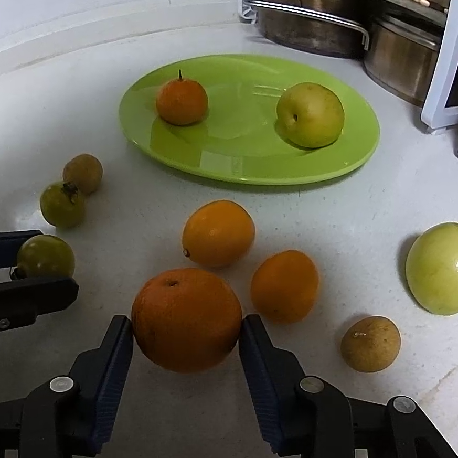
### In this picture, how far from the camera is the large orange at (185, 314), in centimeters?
It's 10.4 cm away.

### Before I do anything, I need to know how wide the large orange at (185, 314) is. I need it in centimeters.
It measures about 3.9 cm.

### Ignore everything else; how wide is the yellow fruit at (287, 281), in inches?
About 1.2 in.

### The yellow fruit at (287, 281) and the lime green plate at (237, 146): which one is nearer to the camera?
The yellow fruit is closest.

